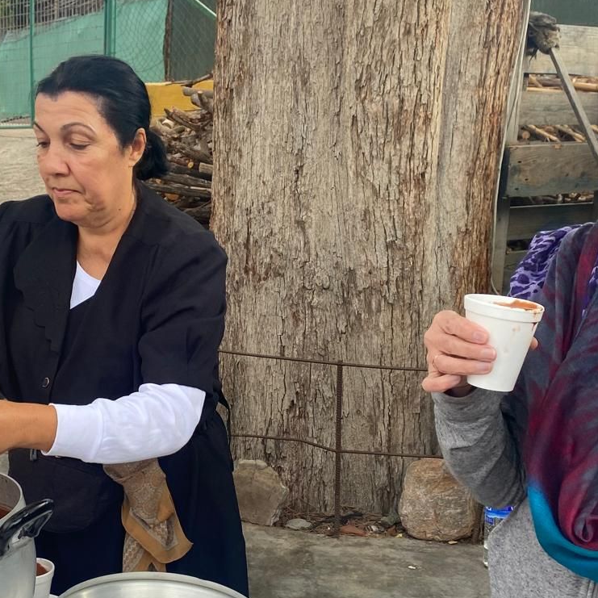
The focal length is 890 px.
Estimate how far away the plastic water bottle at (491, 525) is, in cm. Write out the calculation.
Edge pixels: (488, 506), (487, 566)
Actual size ≈ 19.6 cm
Apparent size = √((488 - 487)² + (566 - 506)²) = 60 px
Depth = focal length · actual size / apparent size = 890 · 19.6 / 60 = 290.7 cm
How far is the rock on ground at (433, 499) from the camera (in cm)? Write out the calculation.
Edge pixels: (437, 458), (437, 541)
Actual size ≈ 28.3 cm
Apparent size = 541 - 458 = 83 px
Depth = focal length · actual size / apparent size = 890 · 28.3 / 83 = 303.5 cm
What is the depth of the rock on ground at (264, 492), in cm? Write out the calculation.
Edge pixels: (260, 460), (260, 525)
Actual size ≈ 22.8 cm
Apparent size = 525 - 460 = 65 px
Depth = focal length · actual size / apparent size = 890 · 22.8 / 65 = 312.2 cm
